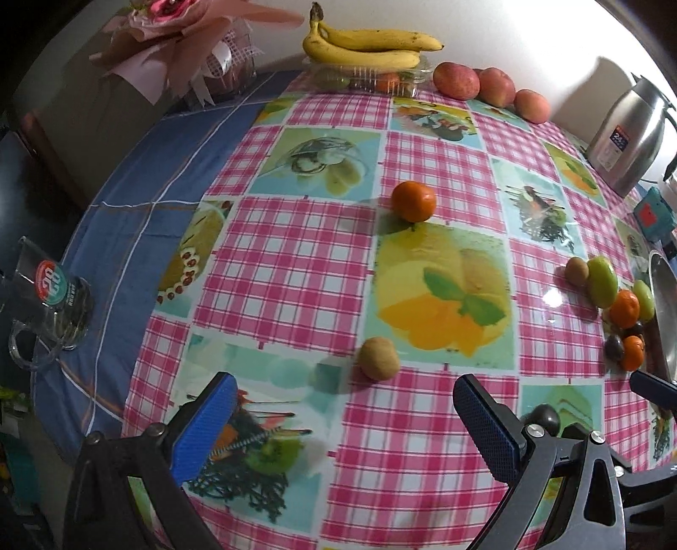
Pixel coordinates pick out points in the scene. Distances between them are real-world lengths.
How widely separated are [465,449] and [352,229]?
0.591ft

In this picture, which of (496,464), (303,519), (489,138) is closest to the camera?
(496,464)

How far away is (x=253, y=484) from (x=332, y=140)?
315 millimetres

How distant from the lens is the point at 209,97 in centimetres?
25.3

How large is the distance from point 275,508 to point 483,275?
0.735ft

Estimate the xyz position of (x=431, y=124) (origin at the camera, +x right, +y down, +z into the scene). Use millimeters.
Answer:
(111, -217, 258)

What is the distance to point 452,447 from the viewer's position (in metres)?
0.135

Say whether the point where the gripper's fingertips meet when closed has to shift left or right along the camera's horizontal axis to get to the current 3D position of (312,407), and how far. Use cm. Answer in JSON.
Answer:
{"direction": "left", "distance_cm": 1.9}

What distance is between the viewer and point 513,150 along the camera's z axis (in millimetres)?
247

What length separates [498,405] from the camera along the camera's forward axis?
0.078 meters

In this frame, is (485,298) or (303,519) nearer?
(303,519)

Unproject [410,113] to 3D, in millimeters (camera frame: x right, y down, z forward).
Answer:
(88, -240, 268)

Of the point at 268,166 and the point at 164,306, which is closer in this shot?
the point at 164,306

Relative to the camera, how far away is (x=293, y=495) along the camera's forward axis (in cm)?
12.5

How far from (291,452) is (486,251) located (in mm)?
208

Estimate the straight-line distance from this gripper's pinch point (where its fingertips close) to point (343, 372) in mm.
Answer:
30

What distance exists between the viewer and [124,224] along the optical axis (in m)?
0.217

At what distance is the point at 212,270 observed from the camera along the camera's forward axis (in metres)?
0.188

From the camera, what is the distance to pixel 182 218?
0.211m

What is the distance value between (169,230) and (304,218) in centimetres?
13.8

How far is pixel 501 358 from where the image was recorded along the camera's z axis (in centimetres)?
15.8

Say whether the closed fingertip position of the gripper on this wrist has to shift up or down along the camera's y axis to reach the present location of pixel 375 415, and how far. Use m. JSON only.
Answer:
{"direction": "down", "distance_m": 0.037}

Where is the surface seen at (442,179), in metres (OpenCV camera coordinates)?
(0.097, -0.116, 0.221)

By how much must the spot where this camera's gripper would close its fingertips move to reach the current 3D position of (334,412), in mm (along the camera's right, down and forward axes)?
(-5, 35, 18)

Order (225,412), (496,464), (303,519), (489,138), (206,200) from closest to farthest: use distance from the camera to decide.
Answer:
(496,464) < (225,412) < (303,519) < (206,200) < (489,138)

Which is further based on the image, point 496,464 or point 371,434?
point 371,434

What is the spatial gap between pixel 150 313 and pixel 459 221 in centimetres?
27.6
